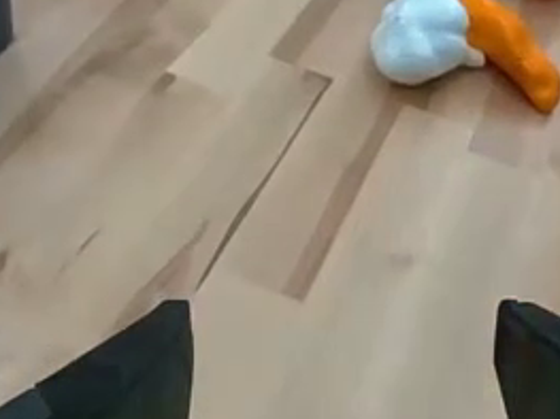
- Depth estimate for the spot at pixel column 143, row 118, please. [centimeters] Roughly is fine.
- 37 cm
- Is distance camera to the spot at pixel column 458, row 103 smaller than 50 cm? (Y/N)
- Y
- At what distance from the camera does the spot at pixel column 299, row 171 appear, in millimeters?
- 355 mm
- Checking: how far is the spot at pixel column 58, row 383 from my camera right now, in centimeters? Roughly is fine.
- 8 cm
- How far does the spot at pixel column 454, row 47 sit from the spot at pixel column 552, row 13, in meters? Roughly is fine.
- 0.15 m
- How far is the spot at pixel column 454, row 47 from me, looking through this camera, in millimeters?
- 382 mm
